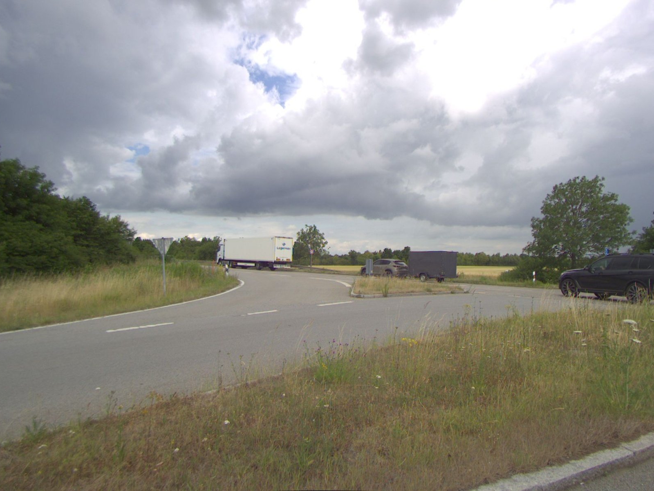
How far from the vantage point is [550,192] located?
111 ft

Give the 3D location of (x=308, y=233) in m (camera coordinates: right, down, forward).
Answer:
(-2.64, -1.63, 58.51)

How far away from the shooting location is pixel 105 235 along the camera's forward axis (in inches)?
1312

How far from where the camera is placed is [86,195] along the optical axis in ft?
109

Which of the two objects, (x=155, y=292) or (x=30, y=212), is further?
(x=30, y=212)

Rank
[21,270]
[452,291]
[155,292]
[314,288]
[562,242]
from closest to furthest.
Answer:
[155,292], [452,291], [314,288], [21,270], [562,242]

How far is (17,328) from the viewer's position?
8283 millimetres

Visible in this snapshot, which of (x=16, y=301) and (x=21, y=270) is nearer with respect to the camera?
(x=16, y=301)

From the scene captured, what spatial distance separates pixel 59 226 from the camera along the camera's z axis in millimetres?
25966

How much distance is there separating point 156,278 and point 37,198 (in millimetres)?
14184

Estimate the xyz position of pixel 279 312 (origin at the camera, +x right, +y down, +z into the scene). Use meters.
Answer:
(-1.20, 1.63, 10.15)

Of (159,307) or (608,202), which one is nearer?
(159,307)

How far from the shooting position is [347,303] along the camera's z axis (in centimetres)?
1203

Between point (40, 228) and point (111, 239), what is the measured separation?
10545mm

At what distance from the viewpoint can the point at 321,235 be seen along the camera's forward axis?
59.1 metres

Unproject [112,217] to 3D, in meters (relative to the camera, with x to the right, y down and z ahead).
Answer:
(-20.34, -2.58, 37.94)

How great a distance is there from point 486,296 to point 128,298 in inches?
489

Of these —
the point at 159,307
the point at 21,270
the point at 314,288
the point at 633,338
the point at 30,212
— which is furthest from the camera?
the point at 30,212

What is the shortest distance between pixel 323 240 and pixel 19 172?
3864 cm

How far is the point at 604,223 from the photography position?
31600 millimetres

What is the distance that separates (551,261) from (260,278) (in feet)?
81.2

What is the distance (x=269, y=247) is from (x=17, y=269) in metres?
27.7

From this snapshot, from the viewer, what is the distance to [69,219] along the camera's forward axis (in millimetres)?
27760
